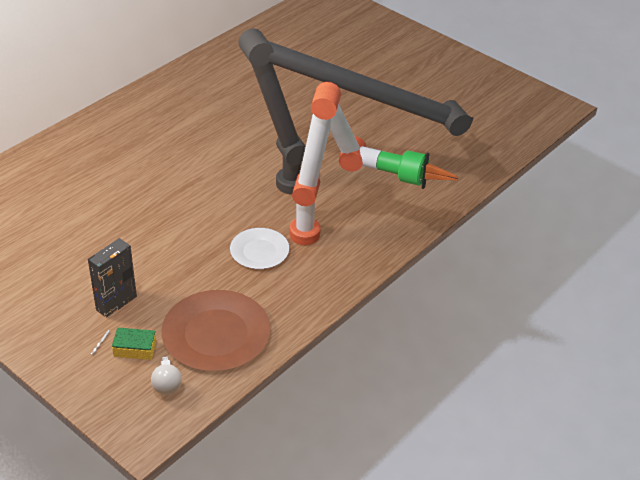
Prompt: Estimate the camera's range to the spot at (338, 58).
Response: 3.30 metres

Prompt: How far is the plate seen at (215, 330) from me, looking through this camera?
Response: 2.45 metres

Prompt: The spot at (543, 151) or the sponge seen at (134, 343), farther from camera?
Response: the spot at (543, 151)

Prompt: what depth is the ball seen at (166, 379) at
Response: 2.27 metres

